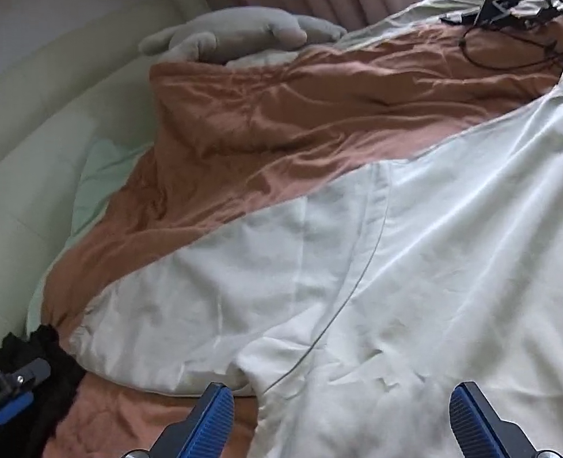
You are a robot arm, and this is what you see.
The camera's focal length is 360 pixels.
**What's the distance to pixel (x=479, y=317) from the camera position?**
18.4 cm.

**Estimate the real-world distance between the cream jacket at (x=507, y=273) and pixel (x=479, y=317).**
4.0 cm.

**whats closer to the camera the cream jacket at (x=507, y=273) or pixel (x=357, y=148)**
The cream jacket at (x=507, y=273).

